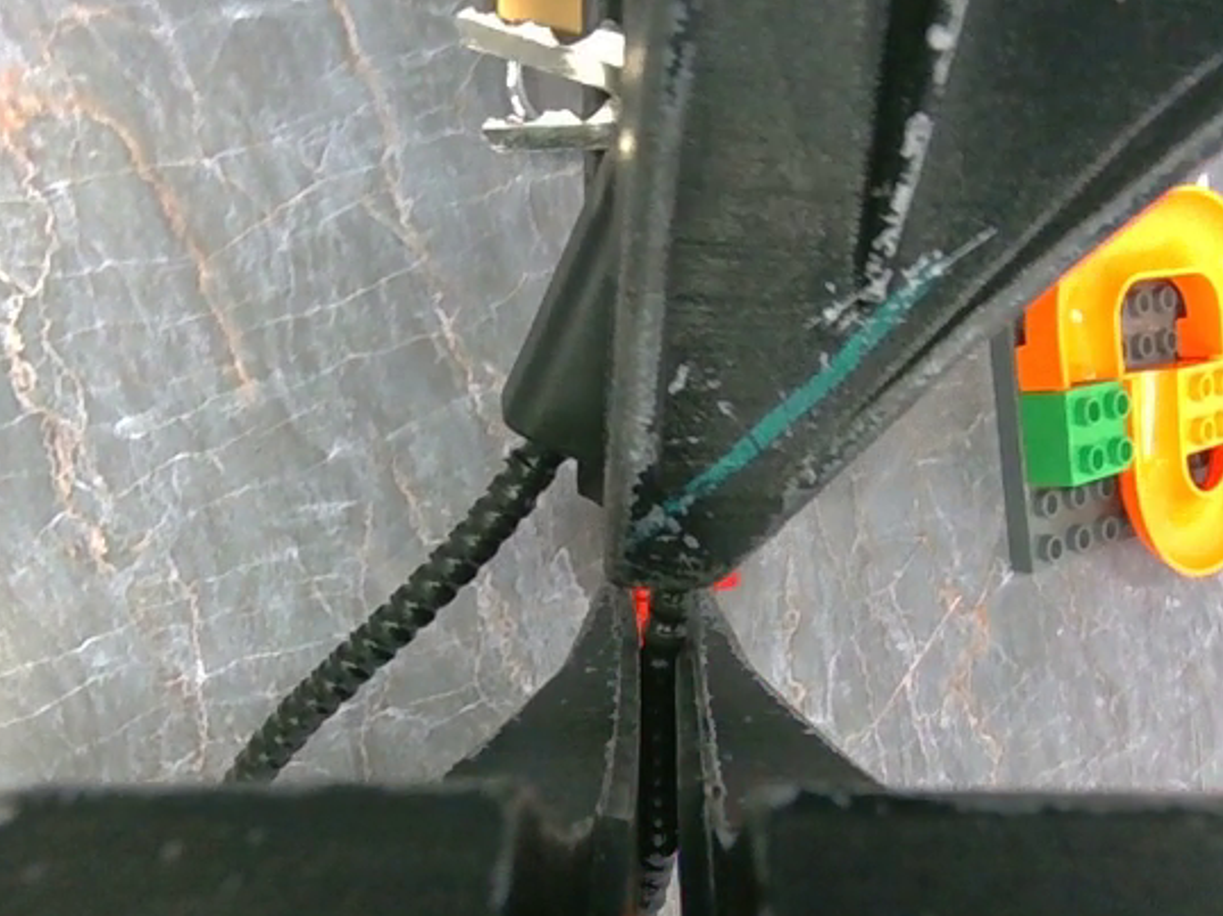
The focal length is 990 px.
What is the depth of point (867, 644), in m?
0.314
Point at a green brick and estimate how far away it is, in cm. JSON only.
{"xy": [1069, 421], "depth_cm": 32.0}
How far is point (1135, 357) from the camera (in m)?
0.366
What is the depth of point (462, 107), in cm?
23.7
